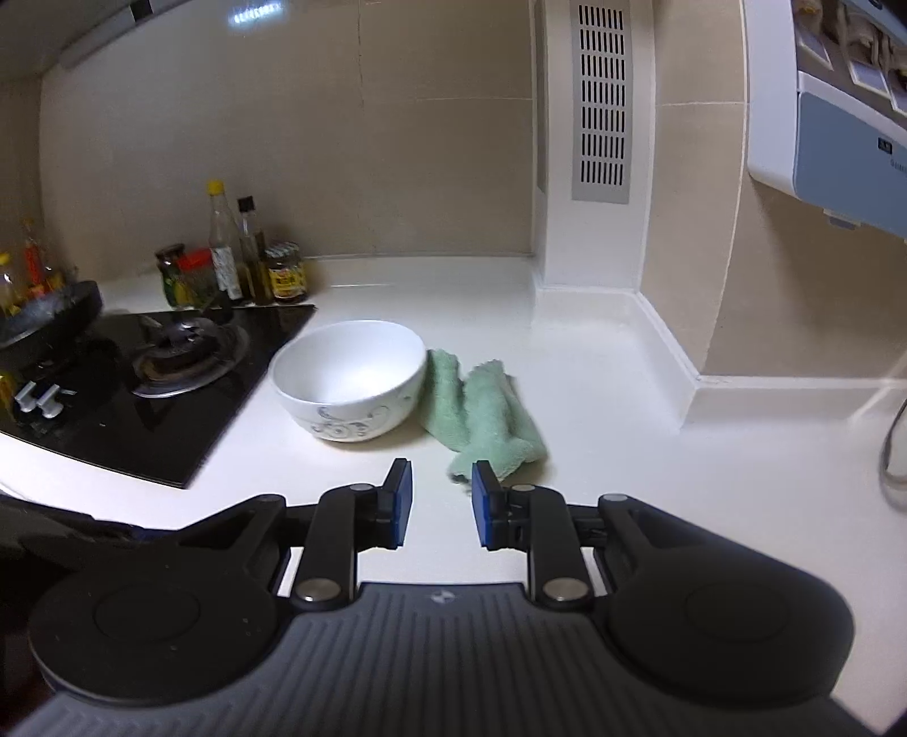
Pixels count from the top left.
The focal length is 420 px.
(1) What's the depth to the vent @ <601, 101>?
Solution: about 435mm
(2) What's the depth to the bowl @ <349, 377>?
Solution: about 429mm
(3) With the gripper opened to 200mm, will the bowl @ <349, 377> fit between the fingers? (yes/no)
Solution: yes
